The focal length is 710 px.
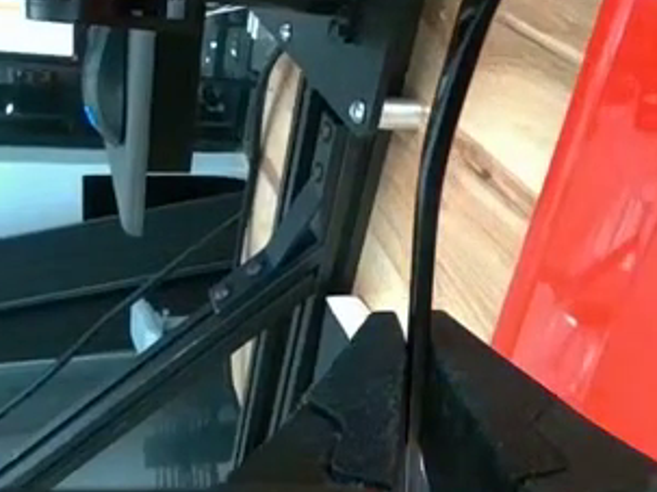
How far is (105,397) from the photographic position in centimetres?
35.4

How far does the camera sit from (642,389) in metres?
0.178

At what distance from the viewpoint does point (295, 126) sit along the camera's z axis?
0.365m

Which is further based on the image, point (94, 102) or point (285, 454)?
point (94, 102)

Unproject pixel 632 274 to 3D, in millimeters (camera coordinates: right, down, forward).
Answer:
(78, 7, 179)

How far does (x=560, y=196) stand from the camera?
17.5 centimetres

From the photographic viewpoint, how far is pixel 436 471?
86 mm

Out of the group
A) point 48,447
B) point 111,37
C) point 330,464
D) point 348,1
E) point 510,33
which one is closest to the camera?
point 330,464

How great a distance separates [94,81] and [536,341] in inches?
23.39

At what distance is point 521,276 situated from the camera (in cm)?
18.8

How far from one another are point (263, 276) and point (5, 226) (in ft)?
10.264

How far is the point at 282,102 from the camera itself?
0.443 metres

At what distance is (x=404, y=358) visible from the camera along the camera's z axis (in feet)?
0.288

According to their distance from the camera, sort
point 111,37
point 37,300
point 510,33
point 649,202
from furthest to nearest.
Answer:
point 37,300, point 111,37, point 510,33, point 649,202

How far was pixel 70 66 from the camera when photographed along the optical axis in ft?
9.295

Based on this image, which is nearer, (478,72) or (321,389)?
(321,389)

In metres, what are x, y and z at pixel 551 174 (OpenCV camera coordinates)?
(0.057, -0.018, 0.176)

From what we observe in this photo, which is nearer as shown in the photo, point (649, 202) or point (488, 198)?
point (649, 202)

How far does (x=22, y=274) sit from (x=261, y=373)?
2.593 metres

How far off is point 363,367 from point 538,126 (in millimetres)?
155

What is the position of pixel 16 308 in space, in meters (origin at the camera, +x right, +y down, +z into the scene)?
(-1.160, 0.233, 2.643)

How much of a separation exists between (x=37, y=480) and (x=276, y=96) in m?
0.262

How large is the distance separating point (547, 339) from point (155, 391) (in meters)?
0.218
